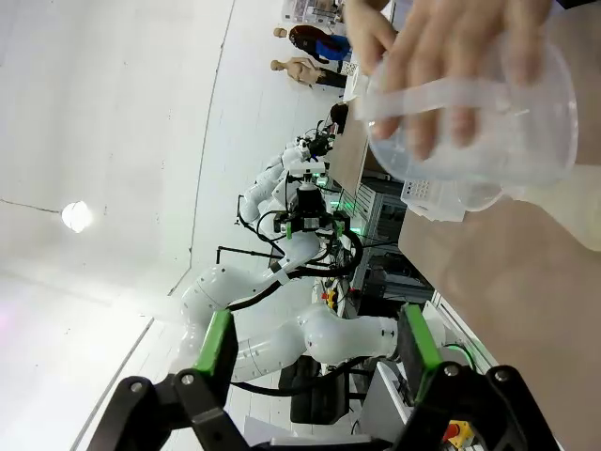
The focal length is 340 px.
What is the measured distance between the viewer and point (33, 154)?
4097 millimetres

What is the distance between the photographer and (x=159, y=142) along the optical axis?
4.475 metres

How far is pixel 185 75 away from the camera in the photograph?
4249mm

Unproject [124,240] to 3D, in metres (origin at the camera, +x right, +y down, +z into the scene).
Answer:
(-2.745, 0.148, 4.771)

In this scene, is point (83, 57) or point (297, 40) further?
point (83, 57)

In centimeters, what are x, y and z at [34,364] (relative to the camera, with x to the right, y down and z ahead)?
(-252.4, 126.0, 230.8)

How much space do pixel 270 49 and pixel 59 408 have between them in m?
4.872

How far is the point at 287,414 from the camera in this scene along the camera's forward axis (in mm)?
2769

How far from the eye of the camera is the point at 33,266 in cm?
379.9

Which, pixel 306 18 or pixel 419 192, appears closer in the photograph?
pixel 419 192

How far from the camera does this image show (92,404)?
7.200 feet

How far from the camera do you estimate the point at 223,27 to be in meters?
4.119

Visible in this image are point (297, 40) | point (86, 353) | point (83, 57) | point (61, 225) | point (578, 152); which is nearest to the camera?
point (578, 152)

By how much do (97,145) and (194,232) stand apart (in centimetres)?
204.7

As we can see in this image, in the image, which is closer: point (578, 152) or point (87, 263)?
point (578, 152)

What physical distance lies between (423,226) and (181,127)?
438.0cm

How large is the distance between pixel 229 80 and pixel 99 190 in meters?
2.570

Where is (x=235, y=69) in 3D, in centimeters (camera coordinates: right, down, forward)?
(-93.1, -225.8, 433.0)

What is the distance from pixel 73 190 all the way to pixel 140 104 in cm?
171.9

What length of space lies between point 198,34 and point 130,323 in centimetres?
391.8

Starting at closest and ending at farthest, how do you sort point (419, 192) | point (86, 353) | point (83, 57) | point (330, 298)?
point (419, 192), point (330, 298), point (86, 353), point (83, 57)

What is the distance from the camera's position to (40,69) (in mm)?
3745

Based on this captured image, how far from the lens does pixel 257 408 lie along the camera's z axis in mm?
2795
